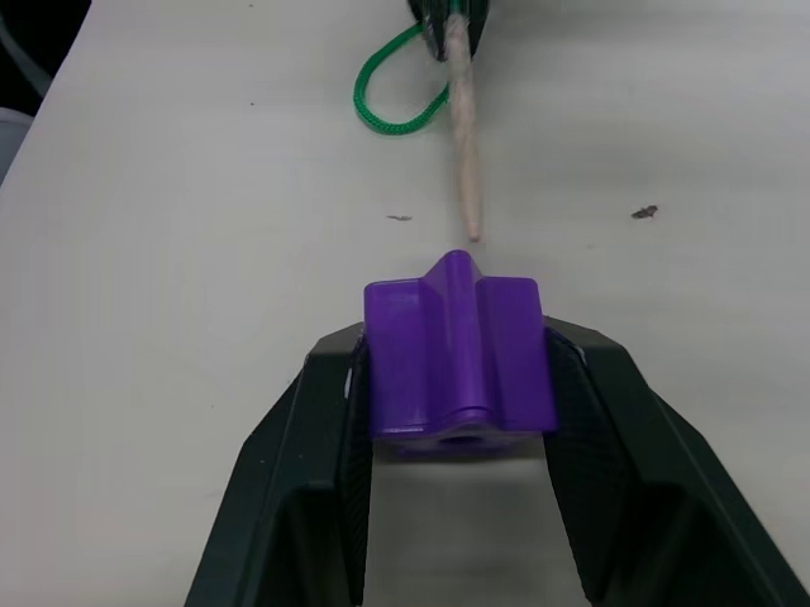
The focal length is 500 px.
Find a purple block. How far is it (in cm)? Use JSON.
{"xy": [453, 334], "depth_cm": 7.7}
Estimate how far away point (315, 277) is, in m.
0.113
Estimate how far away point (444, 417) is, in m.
0.073
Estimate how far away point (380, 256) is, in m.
0.116
